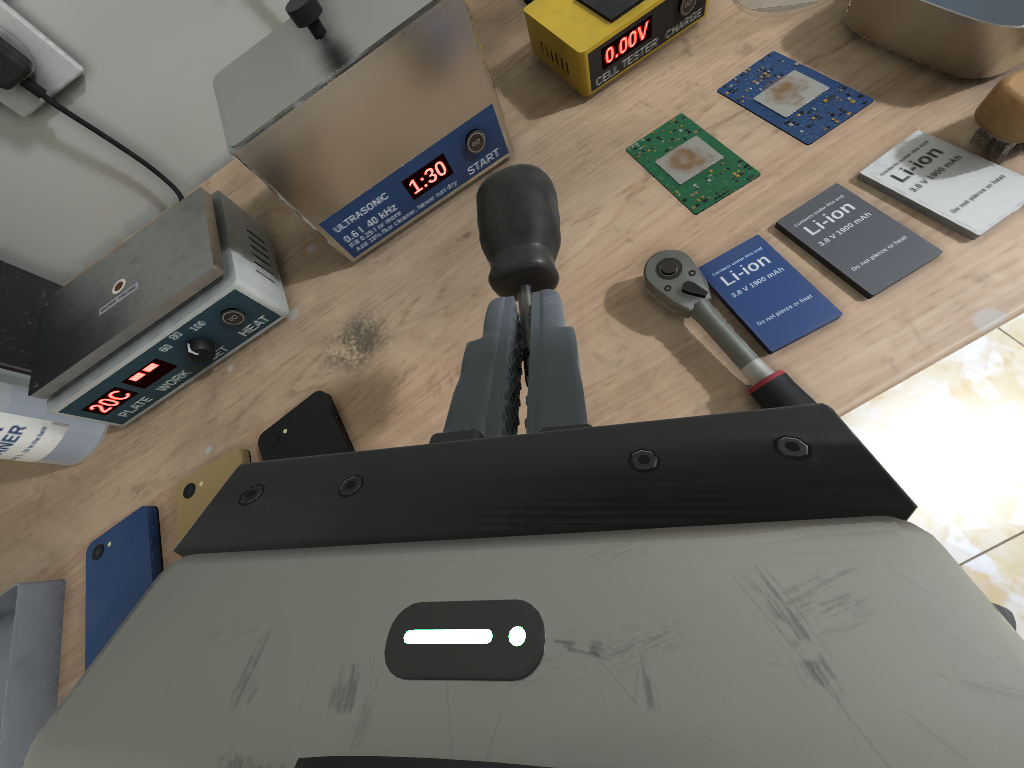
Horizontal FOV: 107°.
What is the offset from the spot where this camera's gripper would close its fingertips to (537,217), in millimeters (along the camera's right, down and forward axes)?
(4, -37, -6)

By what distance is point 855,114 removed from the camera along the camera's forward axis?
260 millimetres

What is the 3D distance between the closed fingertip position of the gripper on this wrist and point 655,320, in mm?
137

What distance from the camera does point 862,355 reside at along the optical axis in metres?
0.21

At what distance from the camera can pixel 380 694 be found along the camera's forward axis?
0.136ft

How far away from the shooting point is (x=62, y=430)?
0.35 m

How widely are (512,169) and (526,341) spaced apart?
0.07m

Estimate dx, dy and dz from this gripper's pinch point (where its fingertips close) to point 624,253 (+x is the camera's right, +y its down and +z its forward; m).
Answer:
(0.076, -0.069, 0.127)

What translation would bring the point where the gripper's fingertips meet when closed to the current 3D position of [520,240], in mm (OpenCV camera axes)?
(-3, -28, -5)

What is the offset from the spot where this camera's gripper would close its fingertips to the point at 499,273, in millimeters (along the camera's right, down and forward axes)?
(-11, -15, -5)

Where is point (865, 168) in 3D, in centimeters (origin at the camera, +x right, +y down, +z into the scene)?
(22.5, -13.7, 24.1)

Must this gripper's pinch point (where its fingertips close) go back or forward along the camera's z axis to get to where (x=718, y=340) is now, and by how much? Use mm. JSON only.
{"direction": "forward", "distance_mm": 70}

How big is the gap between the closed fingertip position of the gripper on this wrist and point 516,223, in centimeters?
3.5

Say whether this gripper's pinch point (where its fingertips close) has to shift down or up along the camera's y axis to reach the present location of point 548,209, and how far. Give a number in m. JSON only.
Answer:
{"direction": "up", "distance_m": 0.041}

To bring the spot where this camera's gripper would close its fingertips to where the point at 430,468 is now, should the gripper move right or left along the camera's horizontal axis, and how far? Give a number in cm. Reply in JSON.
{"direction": "left", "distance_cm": 2.1}

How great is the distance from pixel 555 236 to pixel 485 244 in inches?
1.12

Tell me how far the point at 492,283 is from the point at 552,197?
0.04 m

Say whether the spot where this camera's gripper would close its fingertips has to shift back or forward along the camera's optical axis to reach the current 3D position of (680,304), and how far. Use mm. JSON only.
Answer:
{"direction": "forward", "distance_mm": 79}

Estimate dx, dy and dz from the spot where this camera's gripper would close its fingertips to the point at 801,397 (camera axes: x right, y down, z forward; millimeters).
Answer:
(142, 34, 44)

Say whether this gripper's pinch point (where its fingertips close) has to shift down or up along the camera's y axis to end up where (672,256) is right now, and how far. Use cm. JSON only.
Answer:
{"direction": "up", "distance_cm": 5.4}
